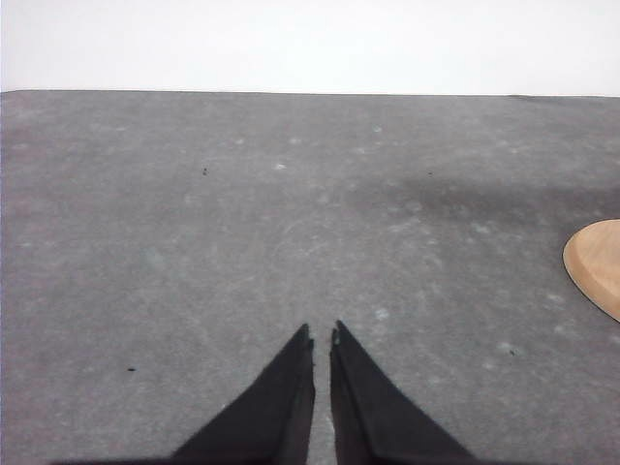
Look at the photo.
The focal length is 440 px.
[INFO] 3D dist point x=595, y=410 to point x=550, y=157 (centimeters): 36.6
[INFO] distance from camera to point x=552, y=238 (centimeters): 37.6
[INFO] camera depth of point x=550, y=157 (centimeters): 52.6
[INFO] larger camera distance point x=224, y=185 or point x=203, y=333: point x=224, y=185
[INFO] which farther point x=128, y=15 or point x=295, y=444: point x=128, y=15
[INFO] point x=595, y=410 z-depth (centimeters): 23.5
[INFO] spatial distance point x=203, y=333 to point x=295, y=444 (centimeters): 19.6
